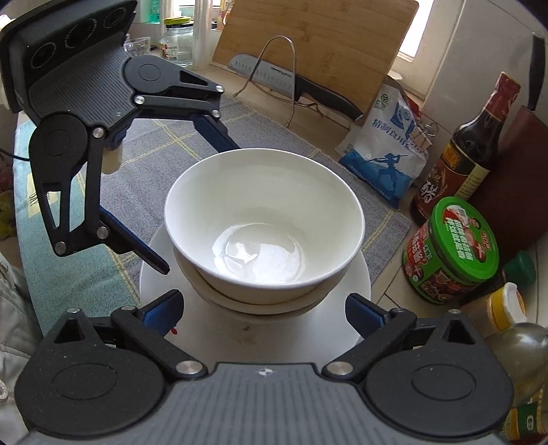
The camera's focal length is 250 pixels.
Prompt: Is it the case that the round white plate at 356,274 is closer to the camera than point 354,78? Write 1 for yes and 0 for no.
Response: 1

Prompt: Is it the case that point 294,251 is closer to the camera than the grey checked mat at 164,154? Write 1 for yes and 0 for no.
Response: 1

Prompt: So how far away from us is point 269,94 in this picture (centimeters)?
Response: Around 48.0 centimeters

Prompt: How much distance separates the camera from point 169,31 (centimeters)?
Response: Around 47.5 centimeters

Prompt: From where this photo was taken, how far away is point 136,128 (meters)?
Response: Around 0.350 meters

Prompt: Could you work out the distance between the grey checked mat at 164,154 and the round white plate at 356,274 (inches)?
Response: Around 11.1 inches

